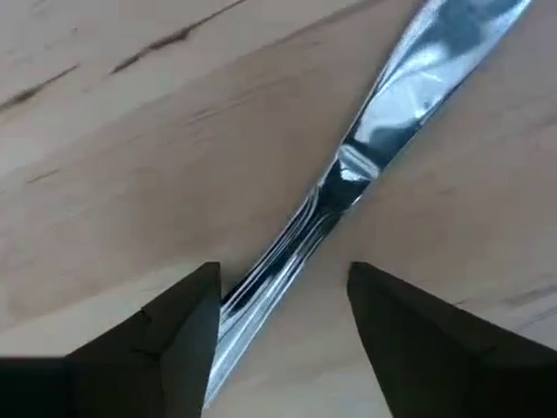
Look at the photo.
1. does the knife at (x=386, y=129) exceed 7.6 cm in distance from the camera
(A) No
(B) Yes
B
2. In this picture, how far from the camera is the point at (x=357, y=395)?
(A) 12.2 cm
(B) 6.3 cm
A
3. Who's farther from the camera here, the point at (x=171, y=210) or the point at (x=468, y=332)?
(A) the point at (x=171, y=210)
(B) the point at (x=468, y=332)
A
